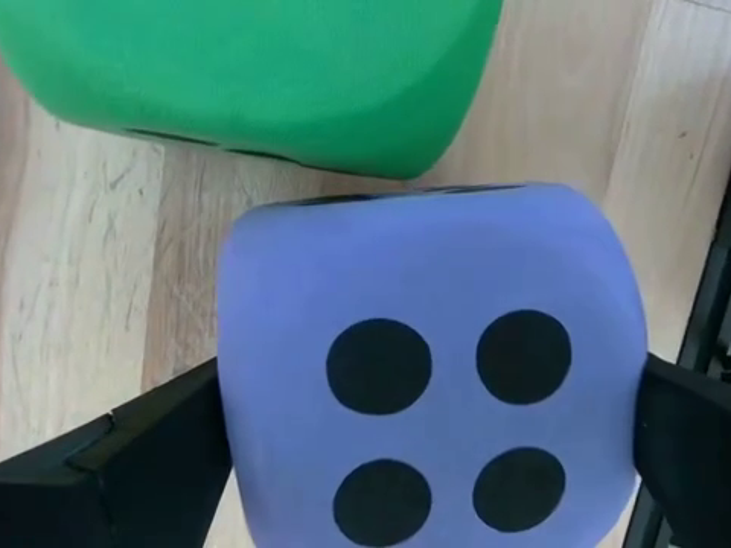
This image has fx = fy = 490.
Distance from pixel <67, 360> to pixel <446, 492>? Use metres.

That's roughly 0.106 metres.

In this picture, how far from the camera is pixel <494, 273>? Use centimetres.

It's about 7.9 centimetres away.

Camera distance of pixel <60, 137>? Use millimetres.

About 118 millimetres from the camera.

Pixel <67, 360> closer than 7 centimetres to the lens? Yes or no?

No.

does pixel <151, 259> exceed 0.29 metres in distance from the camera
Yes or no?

No.

